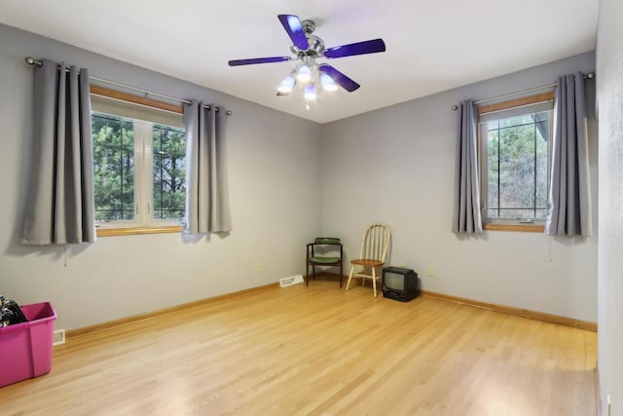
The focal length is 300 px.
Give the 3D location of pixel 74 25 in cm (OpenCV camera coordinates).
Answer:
(-189, -145, 239)

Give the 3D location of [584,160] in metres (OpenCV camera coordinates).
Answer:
(2.48, -0.43, 2.72)

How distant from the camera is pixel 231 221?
382cm

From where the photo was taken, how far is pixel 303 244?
483 cm

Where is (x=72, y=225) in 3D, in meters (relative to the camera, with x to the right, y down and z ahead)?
(-2.08, 0.15, 2.61)

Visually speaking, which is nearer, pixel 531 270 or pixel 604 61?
pixel 604 61

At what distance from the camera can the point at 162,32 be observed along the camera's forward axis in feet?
8.16

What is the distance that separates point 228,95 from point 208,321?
2701mm

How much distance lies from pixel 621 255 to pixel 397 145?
11.2 ft

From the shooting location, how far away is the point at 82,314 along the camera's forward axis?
2.73 meters

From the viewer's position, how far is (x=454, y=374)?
2074 mm

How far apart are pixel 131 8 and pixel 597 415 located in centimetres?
391

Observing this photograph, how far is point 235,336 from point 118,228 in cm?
160

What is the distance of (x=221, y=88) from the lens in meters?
3.64

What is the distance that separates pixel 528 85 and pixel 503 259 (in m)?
1.85

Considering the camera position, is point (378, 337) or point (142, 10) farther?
point (378, 337)

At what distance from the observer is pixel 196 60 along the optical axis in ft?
9.72

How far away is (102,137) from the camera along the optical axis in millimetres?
2949

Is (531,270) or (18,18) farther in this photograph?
(531,270)

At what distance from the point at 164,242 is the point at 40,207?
110 cm

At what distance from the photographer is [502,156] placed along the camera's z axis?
3400 millimetres

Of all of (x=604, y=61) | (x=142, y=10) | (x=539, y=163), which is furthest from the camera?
(x=539, y=163)

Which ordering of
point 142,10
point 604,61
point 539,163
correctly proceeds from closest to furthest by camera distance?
point 604,61, point 142,10, point 539,163
